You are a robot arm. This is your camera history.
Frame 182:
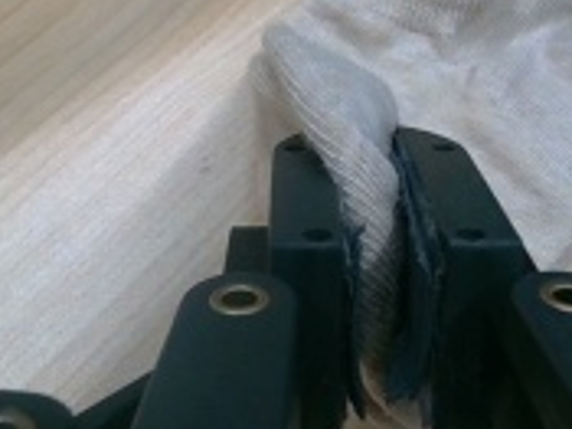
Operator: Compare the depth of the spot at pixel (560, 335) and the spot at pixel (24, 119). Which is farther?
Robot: the spot at pixel (24, 119)
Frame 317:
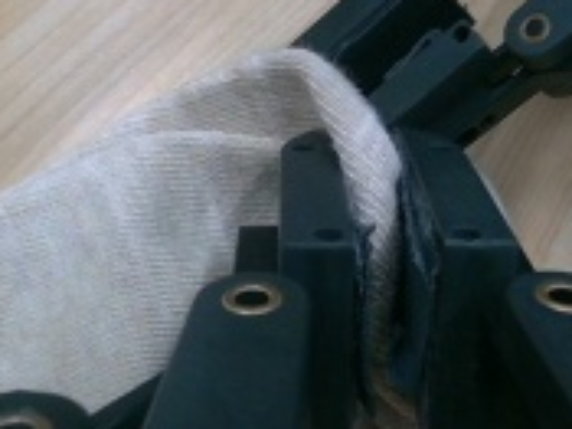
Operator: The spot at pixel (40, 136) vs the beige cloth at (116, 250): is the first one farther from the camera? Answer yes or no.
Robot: yes
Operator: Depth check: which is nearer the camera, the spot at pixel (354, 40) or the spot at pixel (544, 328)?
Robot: the spot at pixel (544, 328)
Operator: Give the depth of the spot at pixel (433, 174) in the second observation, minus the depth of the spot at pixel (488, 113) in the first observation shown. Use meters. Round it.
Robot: -0.08m
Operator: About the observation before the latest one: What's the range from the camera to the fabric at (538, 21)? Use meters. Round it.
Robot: 0.18m
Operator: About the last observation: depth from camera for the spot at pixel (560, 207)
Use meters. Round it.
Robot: 0.15m
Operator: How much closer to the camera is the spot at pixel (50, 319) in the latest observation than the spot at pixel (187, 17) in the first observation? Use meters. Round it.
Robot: 0.08m
